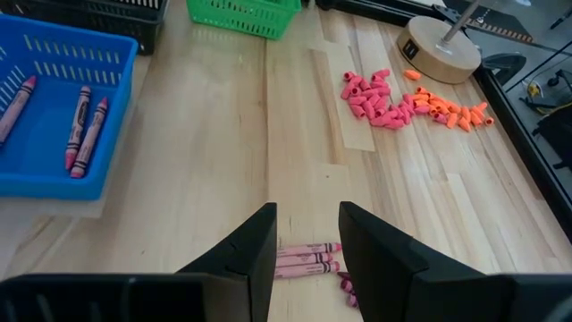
Right or left: which direction should I push the blue slotted plastic basket seen at (74,57) to widen its gap from the photo's centre line?
[A] left [B] right
A
After a horizontal flip of this photo, the gripper would be on which side of the magenta crayon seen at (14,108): left or right?
[A] left [B] right
A
